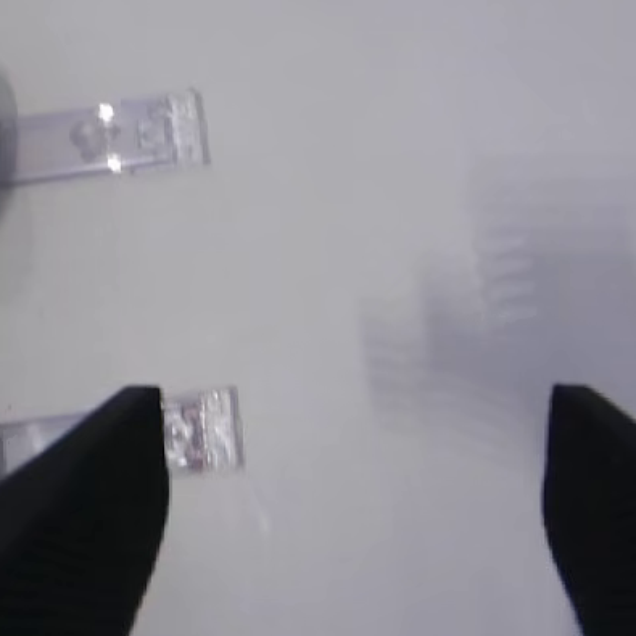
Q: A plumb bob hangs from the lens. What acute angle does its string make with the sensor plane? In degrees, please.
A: 87°
